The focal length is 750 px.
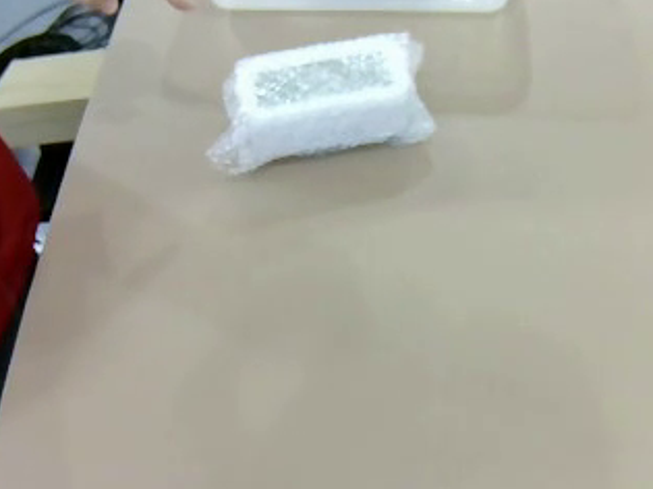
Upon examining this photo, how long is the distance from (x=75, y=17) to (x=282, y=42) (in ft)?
5.465

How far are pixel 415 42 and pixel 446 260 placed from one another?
20.4 cm

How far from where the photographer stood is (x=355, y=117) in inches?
23.39

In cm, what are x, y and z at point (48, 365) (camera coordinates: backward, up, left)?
(-54.9, -9.0, 21.4)

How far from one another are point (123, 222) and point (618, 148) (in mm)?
423

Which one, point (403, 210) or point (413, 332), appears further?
point (403, 210)

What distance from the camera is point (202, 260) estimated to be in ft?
1.924

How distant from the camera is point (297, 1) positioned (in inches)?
28.17

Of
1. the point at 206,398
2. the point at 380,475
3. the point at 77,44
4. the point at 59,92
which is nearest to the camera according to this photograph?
the point at 380,475

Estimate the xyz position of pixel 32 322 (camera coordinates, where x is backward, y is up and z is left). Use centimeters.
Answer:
(-57.1, -5.8, 23.6)

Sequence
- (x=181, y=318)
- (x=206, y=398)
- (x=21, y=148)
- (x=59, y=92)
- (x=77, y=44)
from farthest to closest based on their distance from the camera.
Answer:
(x=77, y=44) → (x=21, y=148) → (x=59, y=92) → (x=181, y=318) → (x=206, y=398)

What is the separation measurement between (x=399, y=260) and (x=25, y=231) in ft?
1.309

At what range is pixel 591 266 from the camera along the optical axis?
555 mm

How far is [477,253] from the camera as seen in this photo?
568 millimetres

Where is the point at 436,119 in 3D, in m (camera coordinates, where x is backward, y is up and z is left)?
(-0.641, 0.109, -0.094)

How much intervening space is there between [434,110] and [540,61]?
0.395 ft

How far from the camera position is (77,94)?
5.369 feet

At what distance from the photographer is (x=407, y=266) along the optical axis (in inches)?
22.35

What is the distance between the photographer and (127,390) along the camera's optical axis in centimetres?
53.3

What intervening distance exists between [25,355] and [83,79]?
1.246m

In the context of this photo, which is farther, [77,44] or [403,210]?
[77,44]

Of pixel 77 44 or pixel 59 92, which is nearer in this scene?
pixel 59 92

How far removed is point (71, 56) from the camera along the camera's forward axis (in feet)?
5.651
